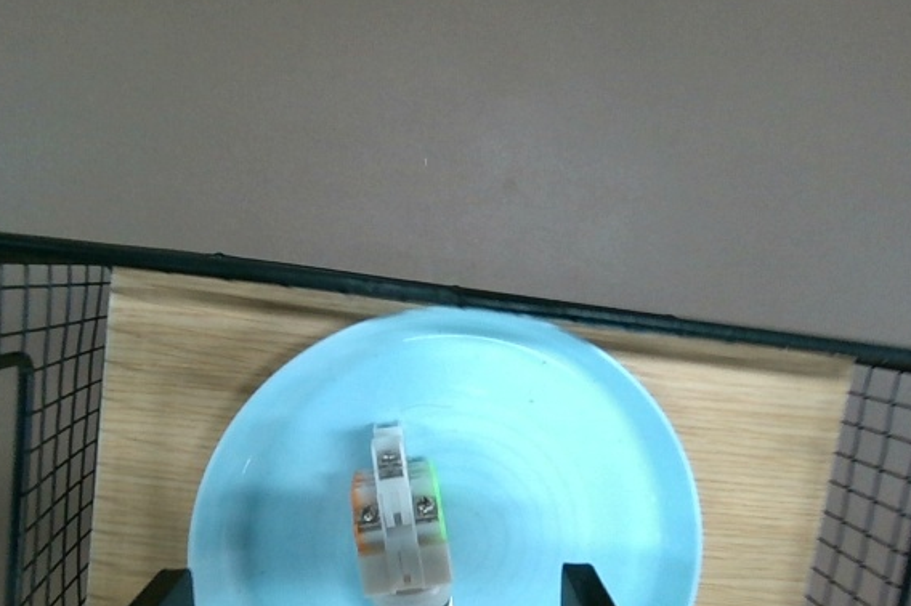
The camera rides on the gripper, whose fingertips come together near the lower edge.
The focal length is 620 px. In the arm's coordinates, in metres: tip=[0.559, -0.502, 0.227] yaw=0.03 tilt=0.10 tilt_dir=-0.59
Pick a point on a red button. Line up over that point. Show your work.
Red button: at (403, 547)
Where the gripper would land: (379, 524)
Offset right in the picture ≈ 0.008 m
Offset up in the picture ≈ -0.007 m
Picture right, in the arm's axes = (cos(yaw), sin(yaw)) = (cos(0.03), sin(0.03)) = (1.000, 0.030)
Picture up, in the arm's axes = (-sin(yaw), cos(yaw)) = (-0.030, 1.000)
Move = offset right × picture right + offset up × picture up = 0.008 × (1.000, 0.030) + (-0.007) × (-0.030, 1.000) = (0.008, -0.007) m
New position = tip + move = (0.559, -0.502) + (0.008, -0.007) = (0.567, -0.509) m
Distance to move = √(0.008² + (-0.007)²) = 0.011 m
Already lined up (within 0.02 m)? 0.011 < 0.02, so yes
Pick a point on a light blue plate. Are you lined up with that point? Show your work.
Light blue plate: at (576, 483)
Where the gripper would land: (379, 524)
Offset right in the picture ≈ 0.075 m
Offset up in the picture ≈ -0.002 m
Picture right, in the arm's axes = (cos(yaw), sin(yaw)) = (cos(0.03), sin(0.03)) = (1.000, 0.030)
Picture up, in the arm's axes = (-sin(yaw), cos(yaw)) = (-0.030, 1.000)
Move = offset right × picture right + offset up × picture up = 0.075 × (1.000, 0.030) + (-0.002) × (-0.030, 1.000) = (0.075, 0.000) m
New position = tip + move = (0.559, -0.502) + (0.075, 0.000) = (0.634, -0.502) m
Distance to move = √(0.075² + 0.000²) = 0.075 m
Lined up (within 0.02 m)? 0.075 ≥ 0.02, so no
